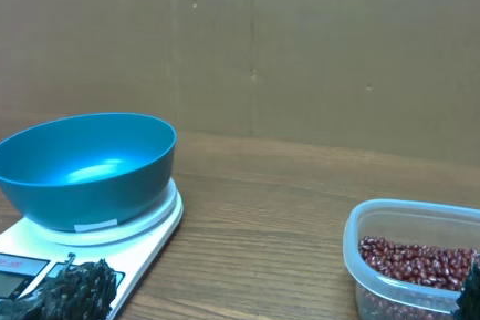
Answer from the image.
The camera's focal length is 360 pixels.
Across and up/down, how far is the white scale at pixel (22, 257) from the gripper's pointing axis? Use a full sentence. The in-plane displacement from the gripper axis to the white scale at pixel (22, 257) amounts to 24.5 centimetres to the left and 15.2 centimetres down.
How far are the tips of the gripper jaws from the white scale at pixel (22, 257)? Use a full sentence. The distance from the fingertips to the white scale is 33.9 centimetres.
